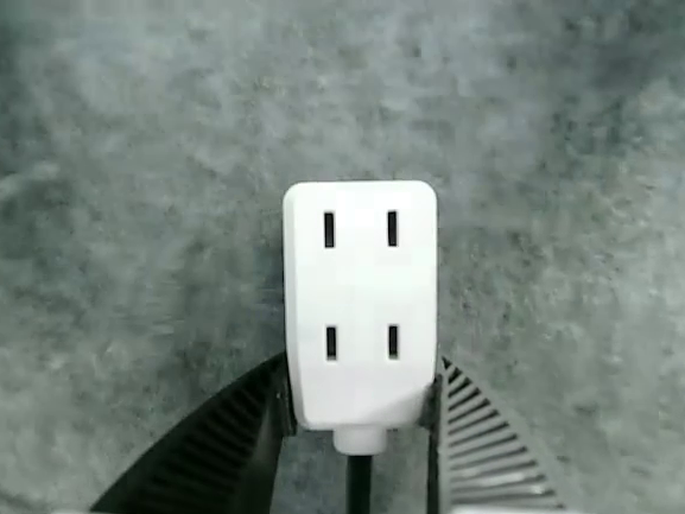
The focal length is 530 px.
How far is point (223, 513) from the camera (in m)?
0.081
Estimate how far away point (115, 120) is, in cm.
13.2
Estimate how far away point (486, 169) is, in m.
0.120
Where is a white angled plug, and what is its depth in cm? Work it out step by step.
Position in the image: (357, 238)
Endpoints: (360, 182), (360, 454)
Span in the image = 454 - 182 = 272 px
True span ≈ 6.0 cm
Depth = focal length · true span / span in the image = 530 · 6.0 / 272 = 11.7 cm
